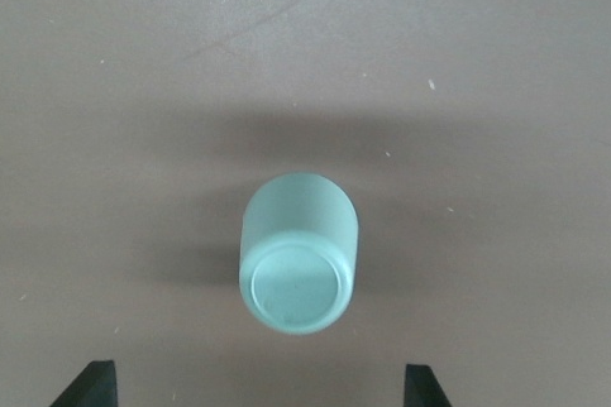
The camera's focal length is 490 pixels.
How far away is the green cup near x=297, y=252 from the hand's fingertips? Answer in a sentence.
The distance from the fingertips to the green cup near x=297, y=252 is 75 millimeters.
